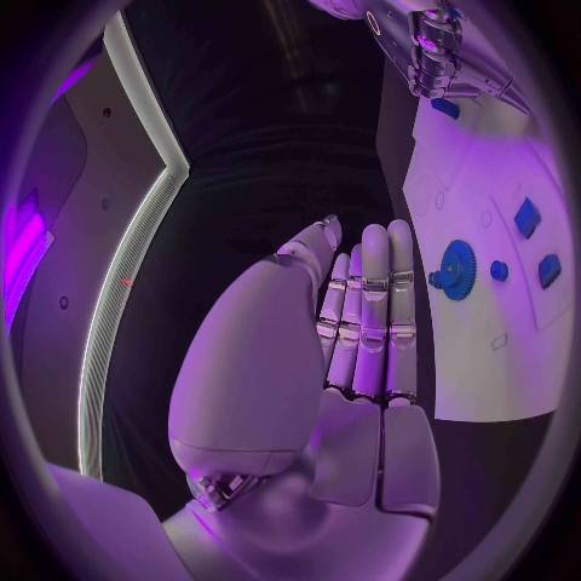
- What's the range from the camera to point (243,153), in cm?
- Looks like 102 centimetres.
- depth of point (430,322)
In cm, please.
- Roughly 21 centimetres.
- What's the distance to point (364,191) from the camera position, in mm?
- Close to 784 millimetres.
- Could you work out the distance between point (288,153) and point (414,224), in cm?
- Roughly 94 centimetres.
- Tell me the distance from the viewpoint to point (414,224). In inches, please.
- Estimated at 10 inches.
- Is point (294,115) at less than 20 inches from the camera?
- Nope
